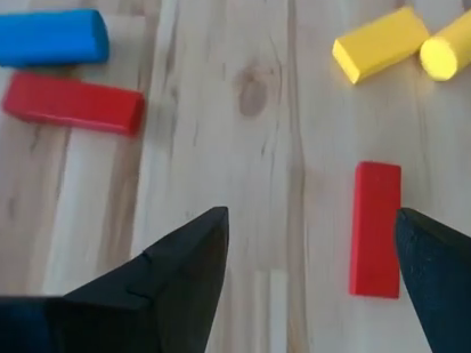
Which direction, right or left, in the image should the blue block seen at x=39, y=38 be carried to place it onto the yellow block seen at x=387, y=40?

right

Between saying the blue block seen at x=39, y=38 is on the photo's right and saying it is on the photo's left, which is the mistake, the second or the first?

the first

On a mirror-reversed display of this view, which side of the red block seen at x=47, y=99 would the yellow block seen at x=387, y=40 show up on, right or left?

left

